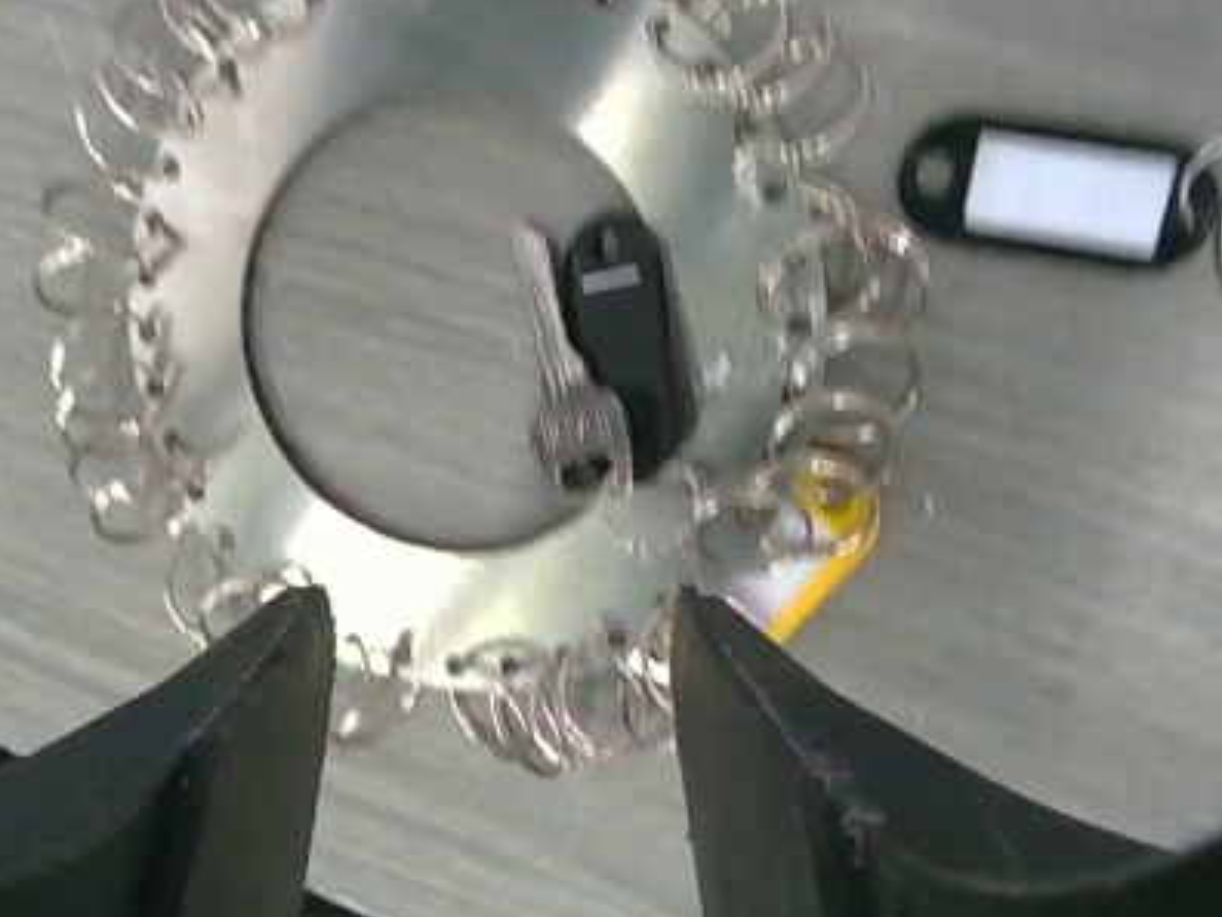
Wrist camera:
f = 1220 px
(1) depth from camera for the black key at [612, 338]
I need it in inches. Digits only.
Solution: 8.6
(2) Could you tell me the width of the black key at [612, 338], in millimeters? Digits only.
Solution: 19
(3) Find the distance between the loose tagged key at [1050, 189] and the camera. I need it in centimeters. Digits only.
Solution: 19.4
